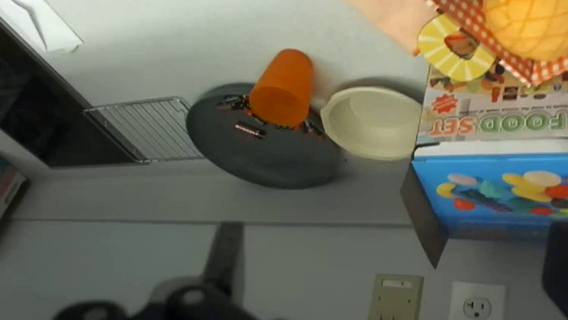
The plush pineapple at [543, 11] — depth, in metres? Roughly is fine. 0.47 m.
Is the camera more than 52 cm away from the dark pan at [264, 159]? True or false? True.
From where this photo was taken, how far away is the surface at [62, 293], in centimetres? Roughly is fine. 112 cm.
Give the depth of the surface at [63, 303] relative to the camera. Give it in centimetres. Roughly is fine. 110 cm.
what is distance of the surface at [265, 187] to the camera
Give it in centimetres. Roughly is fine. 104 cm.
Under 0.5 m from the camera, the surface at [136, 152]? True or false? False.
